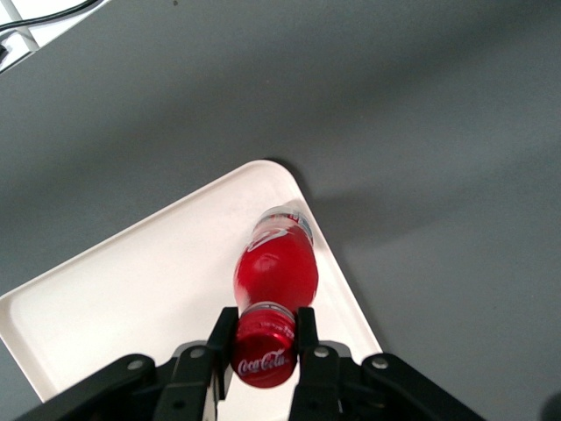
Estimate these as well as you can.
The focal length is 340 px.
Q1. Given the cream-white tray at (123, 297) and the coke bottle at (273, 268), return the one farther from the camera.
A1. cream-white tray

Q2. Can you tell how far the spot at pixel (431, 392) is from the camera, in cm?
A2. 8.7

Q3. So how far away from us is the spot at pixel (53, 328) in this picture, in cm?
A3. 36.5

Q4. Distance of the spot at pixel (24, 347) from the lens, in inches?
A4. 14.5

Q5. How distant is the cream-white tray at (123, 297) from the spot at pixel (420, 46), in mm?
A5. 375

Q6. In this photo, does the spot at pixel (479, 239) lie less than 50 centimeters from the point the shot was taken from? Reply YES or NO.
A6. YES.

